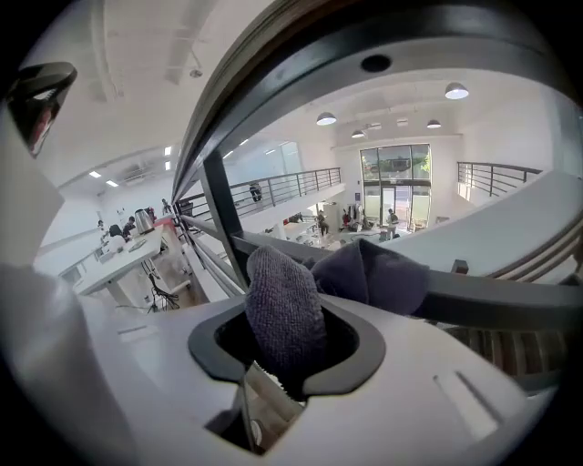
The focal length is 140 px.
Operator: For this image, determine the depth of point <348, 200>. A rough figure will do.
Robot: 693 centimeters
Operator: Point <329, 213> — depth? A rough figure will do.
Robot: 782 centimeters
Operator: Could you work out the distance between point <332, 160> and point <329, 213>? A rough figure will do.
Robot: 294 centimeters
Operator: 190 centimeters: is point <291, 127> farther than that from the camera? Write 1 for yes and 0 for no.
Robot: 1
